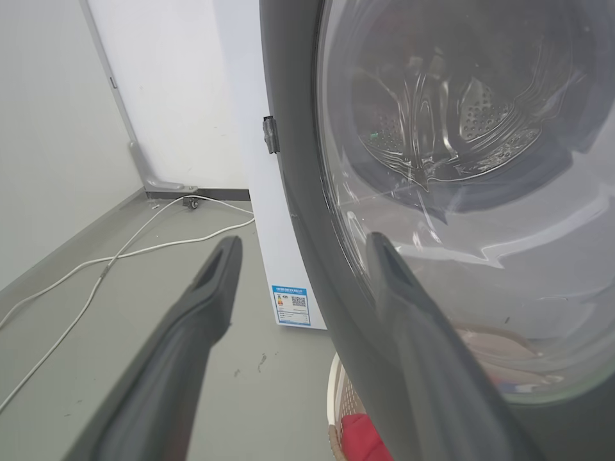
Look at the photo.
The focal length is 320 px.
* **distance from camera to pixel 125,204:** 117 cm
* **distance from camera to pixel 28,308:** 85 cm
* **distance from camera to pixel 41,126:** 85 cm
